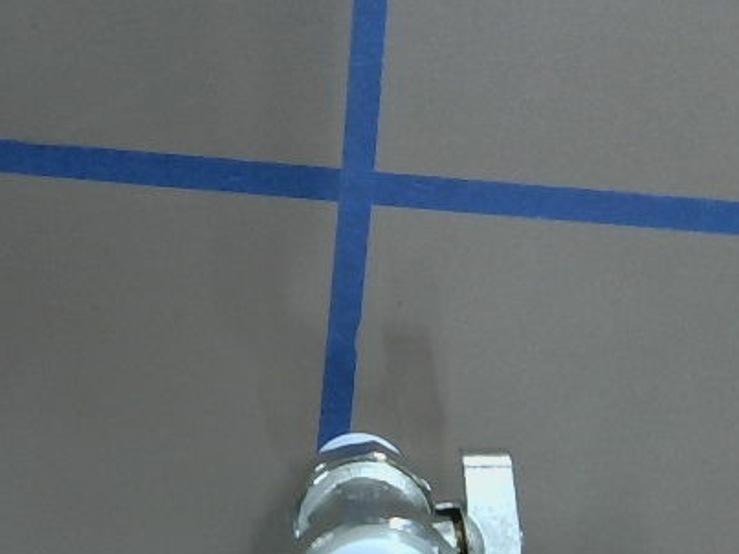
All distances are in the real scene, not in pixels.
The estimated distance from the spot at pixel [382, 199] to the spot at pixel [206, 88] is 6.2 cm.
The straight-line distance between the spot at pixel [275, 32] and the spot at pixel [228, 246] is 6.6 cm.
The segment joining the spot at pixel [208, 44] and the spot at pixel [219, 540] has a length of 15.5 cm.
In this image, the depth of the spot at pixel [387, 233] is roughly 26.1 cm.
